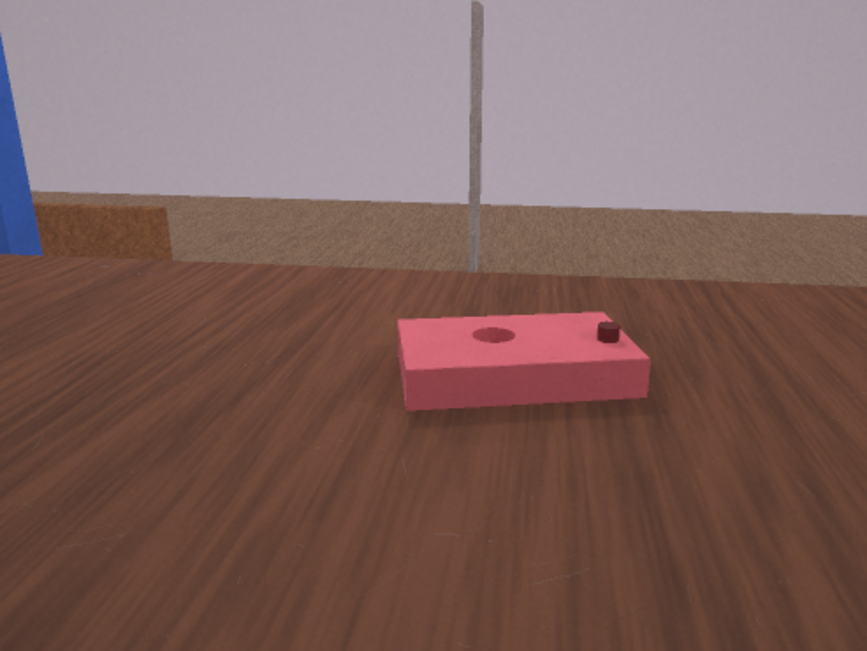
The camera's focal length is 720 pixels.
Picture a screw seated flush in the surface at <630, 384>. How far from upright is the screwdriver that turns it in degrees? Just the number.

90

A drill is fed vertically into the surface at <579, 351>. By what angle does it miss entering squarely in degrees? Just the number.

0

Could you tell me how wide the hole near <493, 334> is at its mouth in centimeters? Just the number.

2.5

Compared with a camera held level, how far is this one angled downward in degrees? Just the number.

20

